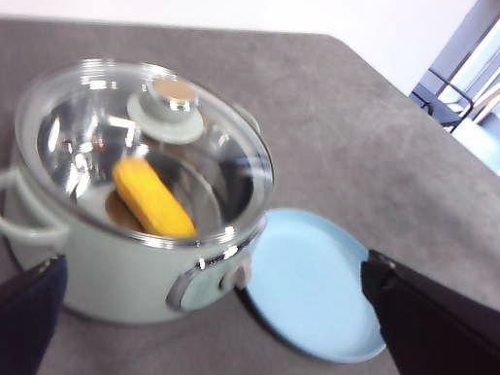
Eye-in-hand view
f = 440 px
lateral/vertical alignment correction for the steamer at pixel (112, 275)
A: right: 83 mm / down: 122 mm
B: left: 83 mm / up: 122 mm
C: right: 83 mm / up: 122 mm
D: left: 83 mm / down: 122 mm
D: left: 83 mm / down: 122 mm

Would moving the gripper 380 mm in its pointing direction leave it still before the yellow corn at pixel (152, 197)?
A: No
B: Yes
A: No

Is the target, the yellow corn at pixel (152, 197), left or right of where the fingers are?
A: left
B: right
A: left

What distance is the steamer at pixel (112, 275) from the camera at?
A: 609 mm
B: 348 mm
B: 348 mm

